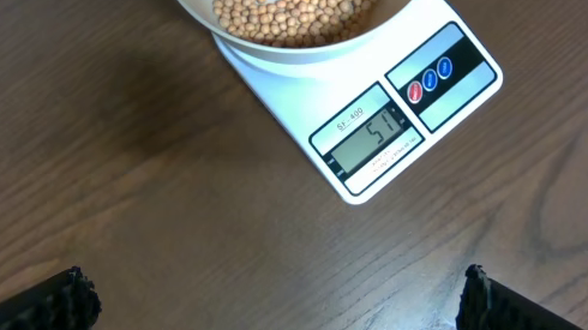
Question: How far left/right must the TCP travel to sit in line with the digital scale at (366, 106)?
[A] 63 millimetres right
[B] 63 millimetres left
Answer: A

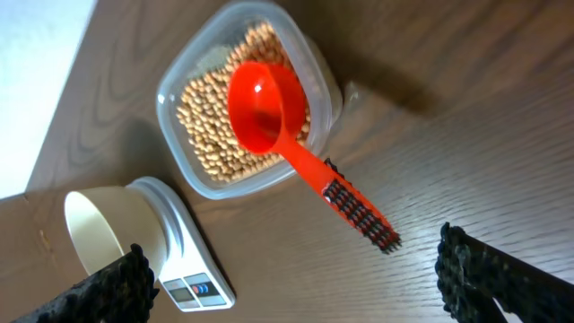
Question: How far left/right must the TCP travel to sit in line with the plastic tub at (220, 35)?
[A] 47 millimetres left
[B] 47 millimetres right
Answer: A

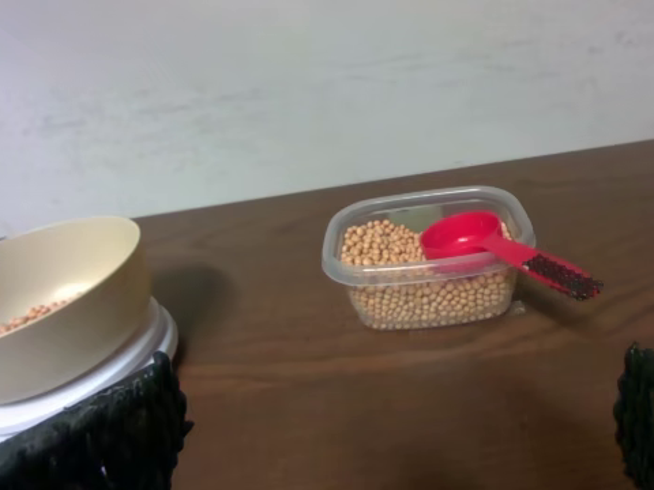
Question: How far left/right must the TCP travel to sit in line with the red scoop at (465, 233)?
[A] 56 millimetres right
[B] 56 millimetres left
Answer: A

